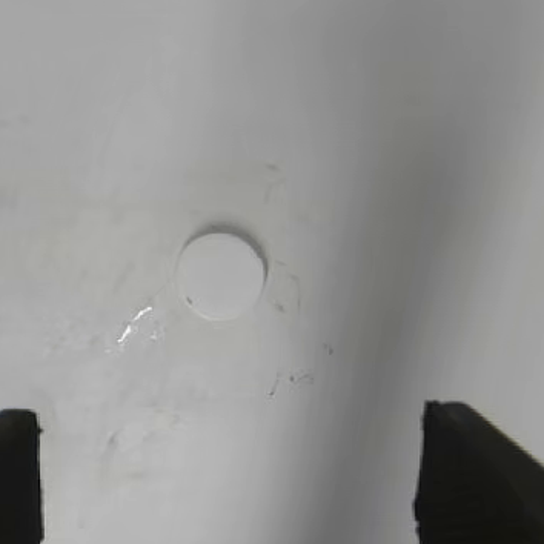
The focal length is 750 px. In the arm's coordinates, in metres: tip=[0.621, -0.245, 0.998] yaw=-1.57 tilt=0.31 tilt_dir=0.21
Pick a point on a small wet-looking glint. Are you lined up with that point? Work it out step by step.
Small wet-looking glint: pixel (128, 331)
Where the gripper would land: (255, 303)
Offset right in the image: about -0.056 m
Offset up in the image: about -0.013 m
Image right, in the arm's axes = (cos(yaw), sin(yaw)) = (cos(-1.57), sin(-1.57)) = (0.001, -1.000)
Image up, in the arm's axes = (-sin(yaw), cos(yaw)) = (1.000, 0.001)
Move = offset right * image right + offset up * image up = -0.056 * (0.001, -1.000) + (-0.013) * (1.000, 0.001) = (-0.013, 0.056) m
Goal = tip + move = (0.621, -0.245) + (-0.013, 0.056) = (0.608, -0.189) m
Length of the move = sqrt((-0.013)^2 + 0.056^2) = 0.057 m
Lined up (within 0.02 m)? 0.057 >= 0.02, so no
